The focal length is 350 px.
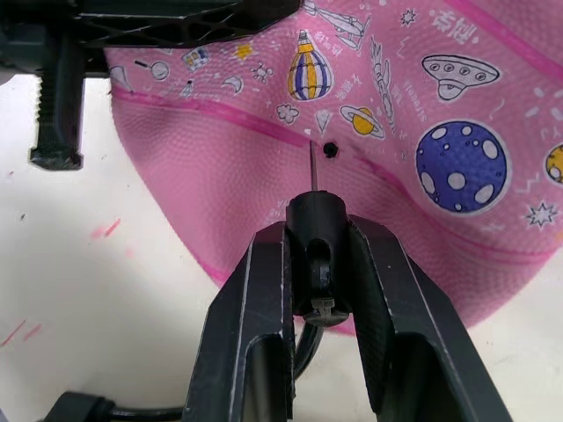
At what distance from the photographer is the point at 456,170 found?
0.089 metres

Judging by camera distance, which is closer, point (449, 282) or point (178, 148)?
point (449, 282)

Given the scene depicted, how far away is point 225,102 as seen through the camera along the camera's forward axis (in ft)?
0.424

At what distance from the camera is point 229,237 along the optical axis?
132 millimetres

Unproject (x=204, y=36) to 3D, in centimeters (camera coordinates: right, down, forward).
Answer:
(-2.7, -6.0, 11.8)

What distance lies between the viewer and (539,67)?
74 millimetres

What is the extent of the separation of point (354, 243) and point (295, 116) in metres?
0.067

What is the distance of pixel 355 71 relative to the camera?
0.404 feet

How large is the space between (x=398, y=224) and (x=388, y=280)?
0.182ft

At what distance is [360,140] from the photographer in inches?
5.12

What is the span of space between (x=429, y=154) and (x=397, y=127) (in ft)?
0.068

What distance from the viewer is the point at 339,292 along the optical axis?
0.081 metres

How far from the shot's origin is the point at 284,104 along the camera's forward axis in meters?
0.133

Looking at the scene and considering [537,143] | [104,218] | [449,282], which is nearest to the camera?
[537,143]

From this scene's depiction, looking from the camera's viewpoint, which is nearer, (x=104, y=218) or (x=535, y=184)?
(x=535, y=184)

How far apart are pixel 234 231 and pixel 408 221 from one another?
6.3 cm

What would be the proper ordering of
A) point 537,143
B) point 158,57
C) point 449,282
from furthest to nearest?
point 158,57, point 449,282, point 537,143

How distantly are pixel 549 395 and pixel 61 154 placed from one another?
23.0 cm

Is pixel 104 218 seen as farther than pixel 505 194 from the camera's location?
Yes

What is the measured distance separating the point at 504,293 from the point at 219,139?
0.102m

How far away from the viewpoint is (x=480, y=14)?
8.0 centimetres

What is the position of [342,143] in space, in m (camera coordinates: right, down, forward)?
(0.023, -0.025, 0.133)

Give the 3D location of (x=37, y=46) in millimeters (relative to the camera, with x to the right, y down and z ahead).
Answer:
(-71, -48, 99)
